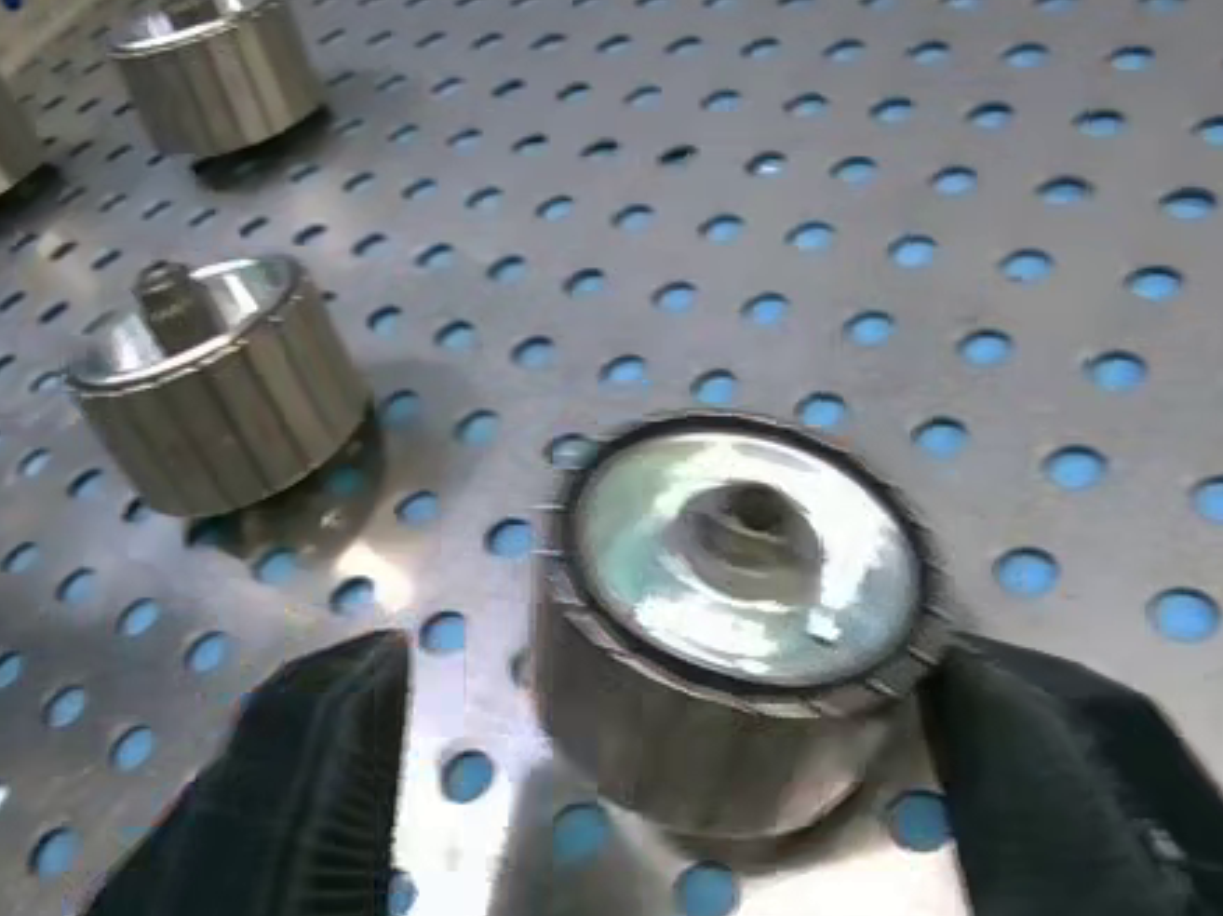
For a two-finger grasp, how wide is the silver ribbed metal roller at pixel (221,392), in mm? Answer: 38 mm.
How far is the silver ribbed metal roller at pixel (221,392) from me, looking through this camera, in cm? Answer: 15.7 cm.
